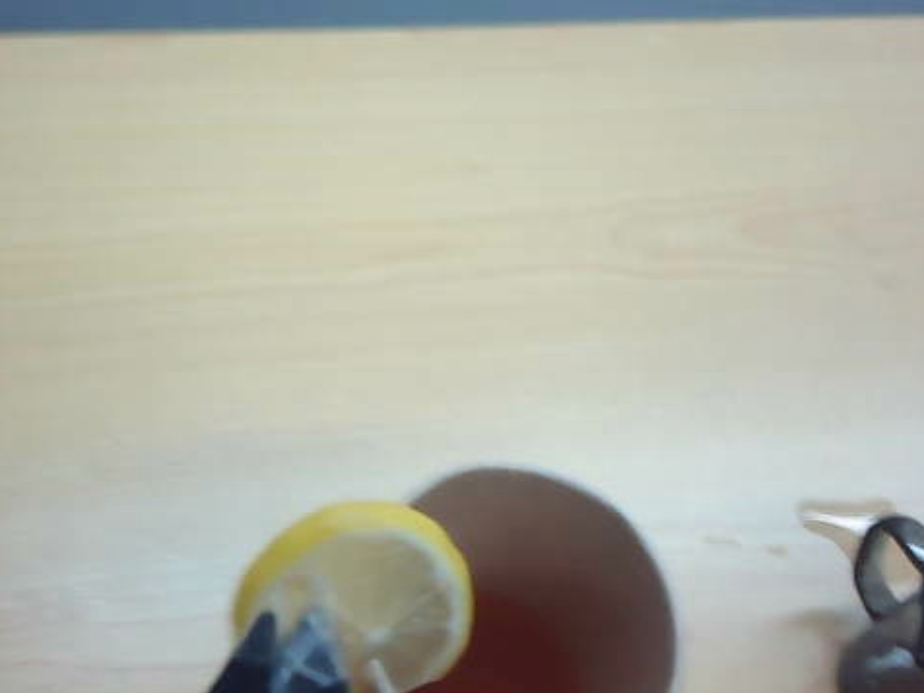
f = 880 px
Prompt: aim check on the lemon slice, tolerance 31 mm
Response: no

Prompt: Find: distance between gripper tips and the cup @ <567, 672>. (in millimeters)
Response: around 174 mm

Prompt: find the forward offset of the lemon slice from the fingertips along the tool axis
(in millimeters)
Response: around 71 mm

